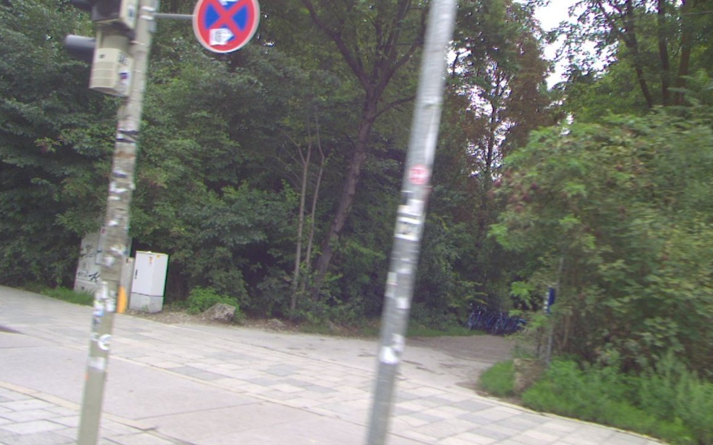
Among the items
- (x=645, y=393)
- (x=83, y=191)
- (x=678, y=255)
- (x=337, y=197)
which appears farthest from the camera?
(x=337, y=197)

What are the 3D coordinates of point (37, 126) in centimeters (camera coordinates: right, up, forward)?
(-660, 189, 1312)

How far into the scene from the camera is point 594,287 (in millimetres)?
8467

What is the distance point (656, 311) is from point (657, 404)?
1215mm

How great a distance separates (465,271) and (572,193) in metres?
20.1

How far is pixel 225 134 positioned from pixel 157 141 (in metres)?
1.48

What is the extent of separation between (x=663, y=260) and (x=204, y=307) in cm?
903

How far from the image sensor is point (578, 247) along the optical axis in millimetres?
8492

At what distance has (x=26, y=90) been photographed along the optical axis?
532 inches

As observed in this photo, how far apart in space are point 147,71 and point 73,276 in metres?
11.2

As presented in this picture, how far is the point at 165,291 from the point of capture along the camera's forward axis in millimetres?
12562

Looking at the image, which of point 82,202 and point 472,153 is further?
point 472,153

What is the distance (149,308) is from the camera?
12.2m

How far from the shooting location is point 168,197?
13.2 m

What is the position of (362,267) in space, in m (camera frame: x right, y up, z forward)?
(0.18, -1.28, 17.76)

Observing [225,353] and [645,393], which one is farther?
[225,353]

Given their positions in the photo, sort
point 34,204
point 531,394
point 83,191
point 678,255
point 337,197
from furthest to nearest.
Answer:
1. point 337,197
2. point 34,204
3. point 83,191
4. point 678,255
5. point 531,394

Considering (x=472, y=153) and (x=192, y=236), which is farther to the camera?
(x=472, y=153)

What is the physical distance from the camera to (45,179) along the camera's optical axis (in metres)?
12.7

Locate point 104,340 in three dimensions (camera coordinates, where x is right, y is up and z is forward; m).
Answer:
(-3.58, -1.63, 8.75)

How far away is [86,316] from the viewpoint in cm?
1062

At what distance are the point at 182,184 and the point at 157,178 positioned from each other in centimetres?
122

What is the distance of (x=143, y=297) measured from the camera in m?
12.5
